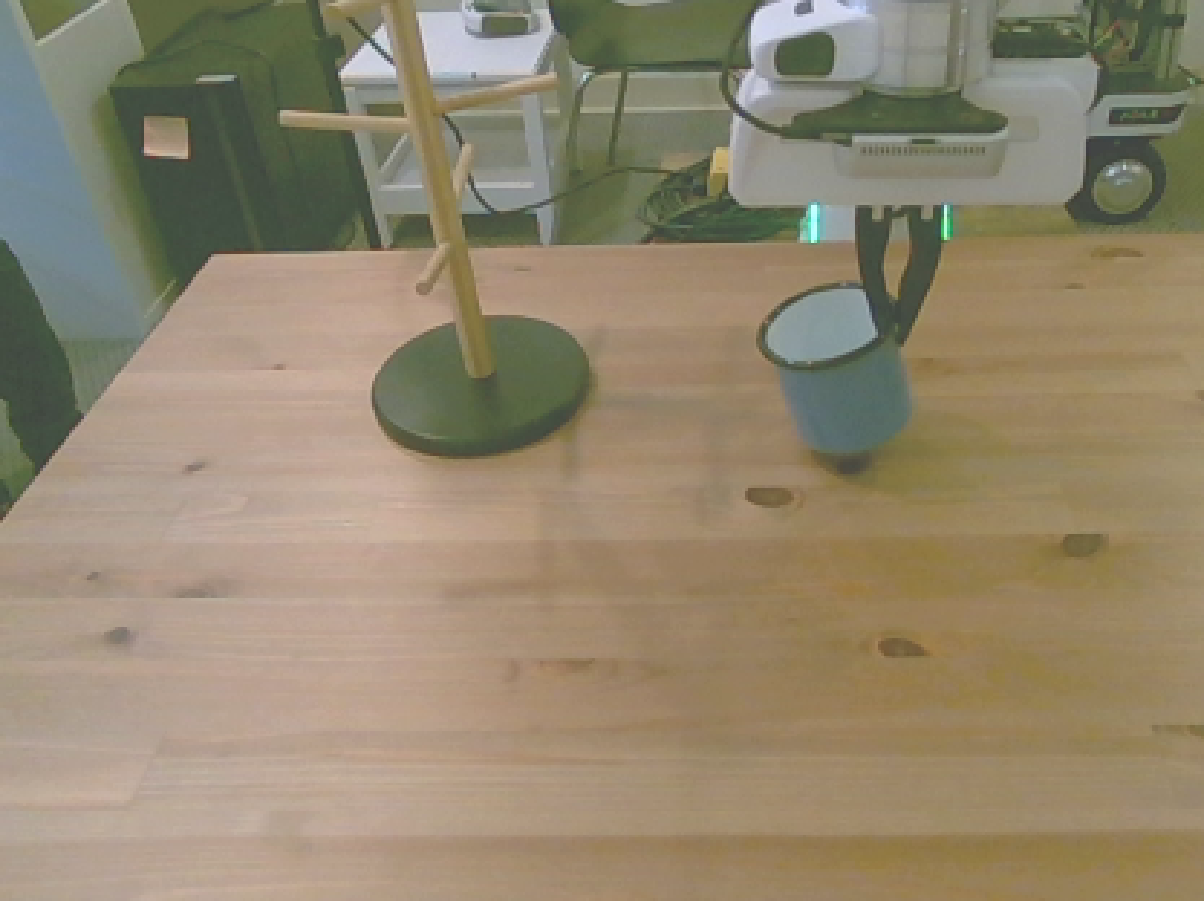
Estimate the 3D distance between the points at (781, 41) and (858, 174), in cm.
9.0
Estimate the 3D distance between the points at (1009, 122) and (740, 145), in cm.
14.7
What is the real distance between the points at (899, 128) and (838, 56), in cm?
6.3
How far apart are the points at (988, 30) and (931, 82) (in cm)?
4.0
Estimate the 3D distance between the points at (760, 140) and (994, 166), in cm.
13.1
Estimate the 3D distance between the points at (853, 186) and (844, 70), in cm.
7.6
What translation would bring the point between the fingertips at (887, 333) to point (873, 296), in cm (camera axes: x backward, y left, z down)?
2.7, 1.3, -2.3
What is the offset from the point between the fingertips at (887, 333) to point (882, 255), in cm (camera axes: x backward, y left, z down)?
4.2, 1.0, -4.6
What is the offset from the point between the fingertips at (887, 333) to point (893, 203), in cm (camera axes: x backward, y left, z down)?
6.6, 0.7, -7.5
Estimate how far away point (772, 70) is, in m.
0.579
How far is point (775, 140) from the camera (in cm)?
61.5
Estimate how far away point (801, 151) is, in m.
0.618
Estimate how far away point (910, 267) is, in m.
0.663
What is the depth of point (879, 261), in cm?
66.2
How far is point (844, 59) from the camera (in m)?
0.571
